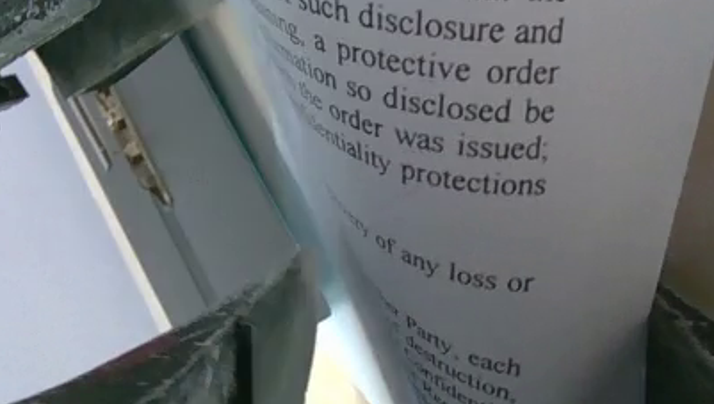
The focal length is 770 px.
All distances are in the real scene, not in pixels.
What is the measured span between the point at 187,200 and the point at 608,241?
1.232 feet

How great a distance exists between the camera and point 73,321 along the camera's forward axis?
2.944 ft

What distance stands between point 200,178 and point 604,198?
32.7 centimetres

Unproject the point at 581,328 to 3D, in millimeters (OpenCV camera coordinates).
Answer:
(36, 20, 119)

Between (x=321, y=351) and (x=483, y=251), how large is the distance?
0.255 meters

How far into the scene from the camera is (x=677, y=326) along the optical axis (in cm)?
10.0

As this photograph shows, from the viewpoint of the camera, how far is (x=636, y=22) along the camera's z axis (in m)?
0.092

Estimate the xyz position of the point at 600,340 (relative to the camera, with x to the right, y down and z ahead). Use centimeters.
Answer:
(4.0, 2.3, 12.1)

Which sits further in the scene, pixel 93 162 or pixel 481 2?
pixel 93 162

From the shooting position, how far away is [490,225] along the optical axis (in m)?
0.109

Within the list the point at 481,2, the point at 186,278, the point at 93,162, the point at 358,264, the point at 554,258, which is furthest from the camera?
the point at 93,162

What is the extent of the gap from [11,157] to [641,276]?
87.7cm

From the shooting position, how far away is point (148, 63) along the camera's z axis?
1.319 ft

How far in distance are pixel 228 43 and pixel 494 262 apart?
198 mm

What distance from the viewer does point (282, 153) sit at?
0.939 ft

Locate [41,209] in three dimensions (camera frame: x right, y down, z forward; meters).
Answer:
(-0.335, 0.006, 0.896)

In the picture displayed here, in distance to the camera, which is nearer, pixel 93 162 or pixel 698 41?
pixel 698 41

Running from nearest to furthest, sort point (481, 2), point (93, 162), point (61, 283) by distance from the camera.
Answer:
point (481, 2) → point (93, 162) → point (61, 283)

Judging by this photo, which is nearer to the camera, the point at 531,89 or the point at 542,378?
the point at 531,89

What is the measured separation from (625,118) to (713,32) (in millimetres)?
17

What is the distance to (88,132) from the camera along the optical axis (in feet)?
2.292

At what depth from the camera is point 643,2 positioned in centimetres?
9.0

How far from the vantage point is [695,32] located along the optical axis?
9.6cm
